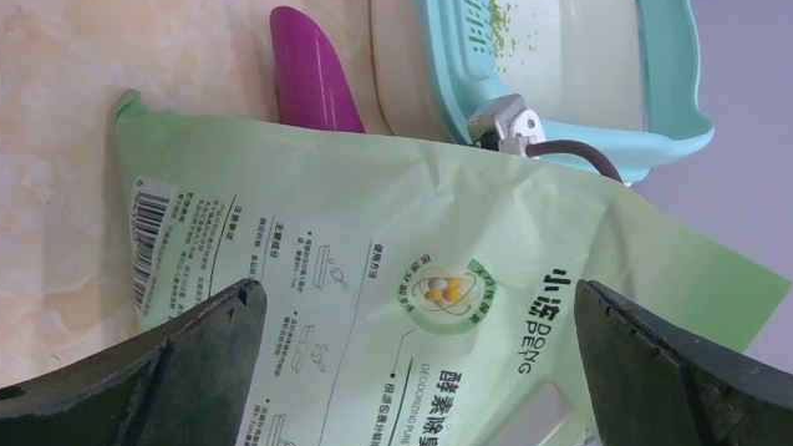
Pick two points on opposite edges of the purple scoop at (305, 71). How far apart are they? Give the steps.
Real size ~ 4.6 cm
Edge pixels: (275, 75), (341, 67)
Apparent size = sqrt((341 - 275)**2 + (75 - 67)**2) = 66 px
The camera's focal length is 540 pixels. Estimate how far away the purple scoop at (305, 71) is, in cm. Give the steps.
Distance from the camera = focal length * real size / apparent size = 540 * 4.6 / 66 = 37.6 cm
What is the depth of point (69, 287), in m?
0.310
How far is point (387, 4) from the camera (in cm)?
45.3
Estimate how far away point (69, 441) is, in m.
0.066
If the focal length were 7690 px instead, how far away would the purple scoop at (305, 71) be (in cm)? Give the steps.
Distance from the camera = focal length * real size / apparent size = 7690 * 4.6 / 66 = 536.0 cm
